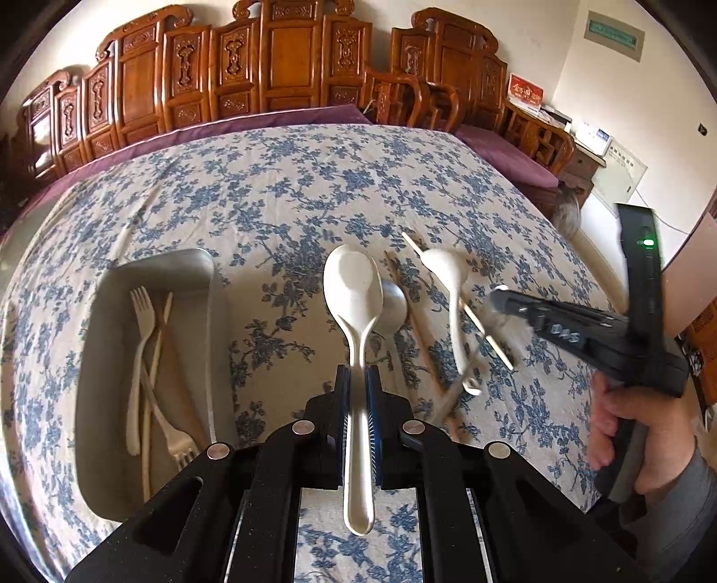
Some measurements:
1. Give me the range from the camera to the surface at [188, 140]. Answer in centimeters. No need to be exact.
72 cm.
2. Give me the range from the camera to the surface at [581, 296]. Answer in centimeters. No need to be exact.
31 cm.
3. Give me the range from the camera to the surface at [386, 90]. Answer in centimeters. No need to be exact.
77 cm.
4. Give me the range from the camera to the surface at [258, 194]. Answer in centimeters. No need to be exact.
34 cm.
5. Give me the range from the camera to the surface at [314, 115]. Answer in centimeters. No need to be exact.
88 cm.
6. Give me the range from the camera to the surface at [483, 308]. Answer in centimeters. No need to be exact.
27 cm.
